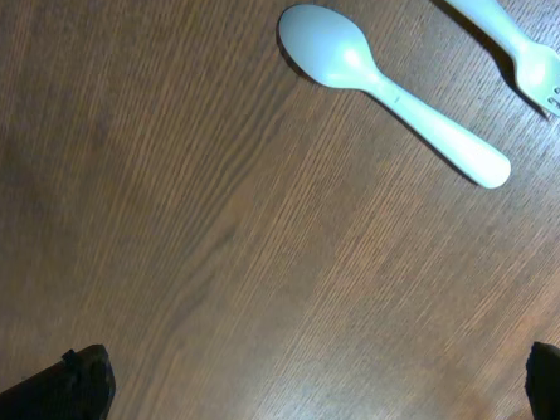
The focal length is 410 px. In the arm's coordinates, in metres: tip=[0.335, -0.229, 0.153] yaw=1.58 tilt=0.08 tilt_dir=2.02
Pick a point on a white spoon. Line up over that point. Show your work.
White spoon: at (326, 44)
Where the gripper would land: (290, 173)
Offset right in the image ≈ 0.019 m
Offset up in the image ≈ 0.071 m
Image right, in the arm's axes = (cos(yaw), sin(yaw)) = (cos(1.58), sin(1.58)) = (-0.009, 1.000)
Image up, in the arm's axes = (-sin(yaw), cos(yaw)) = (-1.000, -0.009)
Move = offset right · image right + offset up · image up = 0.019 · (-0.009, 1.000) + 0.071 · (-1.000, -0.009) = (-0.071, 0.018) m
New position = tip + move = (0.335, -0.229) + (-0.071, 0.018) = (0.264, -0.211) m
Distance to move = √((-0.071)² + 0.018²) = 0.073 m
Lined up before moving (within 0.02 m)? 0.073 ≥ 0.02, so no
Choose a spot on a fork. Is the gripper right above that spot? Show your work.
Fork: at (546, 79)
Where the gripper would land: (290, 173)
Offset right in the image ≈ 0.143 m
Offset up in the image ≈ 0.054 m
Image right, in the arm's axes = (cos(yaw), sin(yaw)) = (cos(1.58), sin(1.58)) = (-0.009, 1.000)
Image up, in the arm's axes = (-sin(yaw), cos(yaw)) = (-1.000, -0.009)
Move = offset right · image right + offset up · image up = 0.143 · (-0.009, 1.000) + 0.054 · (-1.000, -0.009) = (-0.055, 0.143) m
New position = tip + move = (0.335, -0.229) + (-0.055, 0.143) = (0.280, -0.086) m
Distance to move = √((-0.055)² + 0.143²) = 0.153 m
Lined up (within 0.02 m)? 0.153 ≥ 0.02, so no
